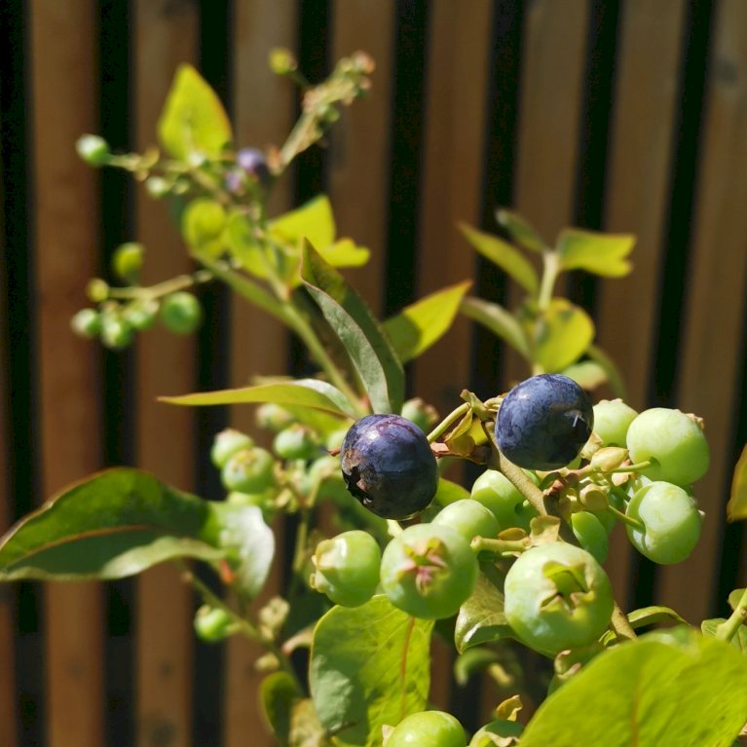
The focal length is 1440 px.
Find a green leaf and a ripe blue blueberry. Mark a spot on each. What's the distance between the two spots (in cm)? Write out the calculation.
Green leaf: at (276, 394), depth ≈ 21.4 cm
Ripe blue blueberry: at (389, 466), depth ≈ 18.7 cm
Offset in the image plane ≈ 1.9 cm
Depth offset = 21.4 - 18.7 = 2.7 cm
Total distance = sqrt(offset in the image plane^2 + depth offset^2) = sqrt(1.9^2 + 2.7^2) = 3.3 cm
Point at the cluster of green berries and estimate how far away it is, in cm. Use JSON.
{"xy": [499, 509], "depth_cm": 19.5}
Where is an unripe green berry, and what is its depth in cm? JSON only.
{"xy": [248, 470], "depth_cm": 26.9}
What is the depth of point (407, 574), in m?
0.173
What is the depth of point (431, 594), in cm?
17.2
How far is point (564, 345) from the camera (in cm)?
32.4
